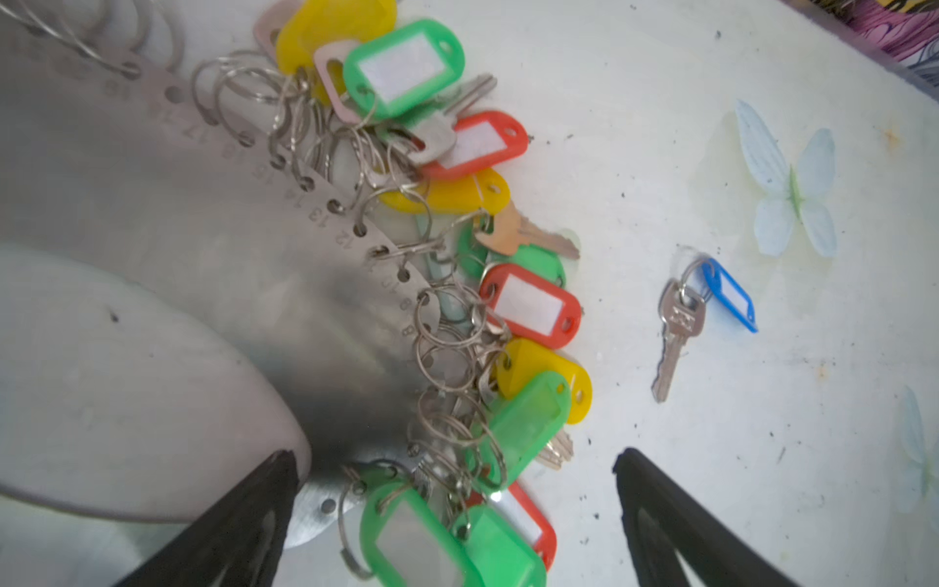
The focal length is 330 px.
Input: Moving your eyes upward from the bottom of the picture, which do you hit first: the green tag located at (412, 62) or the printed butterfly located at (797, 188)?
Output: the printed butterfly
Input: Looking from the camera, on which side of the printed butterfly located at (797, 188) would you fail to find the green tag located at (412, 62), right or left?
Output: right
Input: Sorting items by how far they are from the camera, closest first, does the printed butterfly located at (797, 188) come after the green tag located at (412, 62)?
Output: yes
Input: If someone said the camera shows the printed butterfly located at (797, 188) on the gripper's left, would you agree or disagree?
Output: disagree
Input: Which way should the wrist shift in the image, left or right, to go from hovering above the blue tag located at (731, 296) to hovering above the green tag located at (412, 62)?
Output: left
